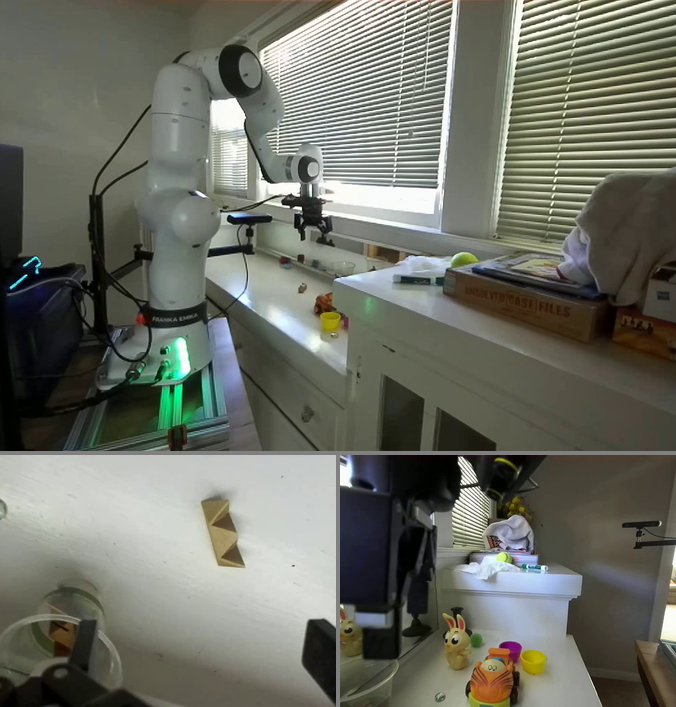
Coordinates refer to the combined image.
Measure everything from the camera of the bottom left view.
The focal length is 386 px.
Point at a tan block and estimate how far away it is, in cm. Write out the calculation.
Position in the image: (222, 535)
Edge pixels: (213, 495), (231, 567)
Apparent size = sqrt((231 - 213)^2 + (567 - 495)^2) = 74 px
Real size ≈ 6.5 cm
Depth = focal length * real size / apparent size = 386 * 6.5 / 74 = 33.9 cm
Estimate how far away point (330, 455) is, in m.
0.318
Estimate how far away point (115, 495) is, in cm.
33.3
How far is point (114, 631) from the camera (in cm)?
39.6
